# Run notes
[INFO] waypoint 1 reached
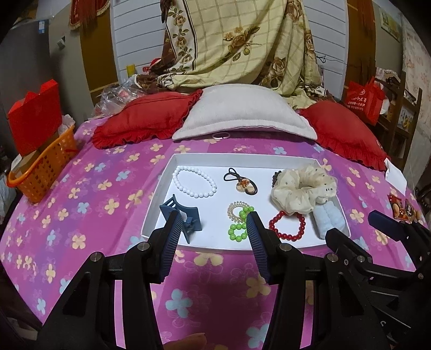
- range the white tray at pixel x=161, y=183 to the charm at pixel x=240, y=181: 0.158 meters
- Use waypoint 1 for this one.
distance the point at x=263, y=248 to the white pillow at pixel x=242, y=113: 0.422 meters
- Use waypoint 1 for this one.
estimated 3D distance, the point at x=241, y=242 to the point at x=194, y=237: 0.076 meters
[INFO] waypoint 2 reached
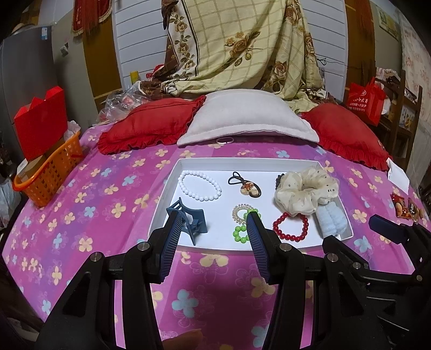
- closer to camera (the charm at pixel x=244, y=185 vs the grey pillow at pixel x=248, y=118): the charm
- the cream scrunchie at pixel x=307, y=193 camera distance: 0.256 meters
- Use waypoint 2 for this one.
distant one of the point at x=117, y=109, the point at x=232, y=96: the point at x=117, y=109
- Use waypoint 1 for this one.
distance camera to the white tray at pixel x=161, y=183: 0.311 meters
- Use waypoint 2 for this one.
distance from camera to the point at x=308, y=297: 0.162 meters
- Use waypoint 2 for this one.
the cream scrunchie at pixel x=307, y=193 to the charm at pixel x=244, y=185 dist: 0.130 meters
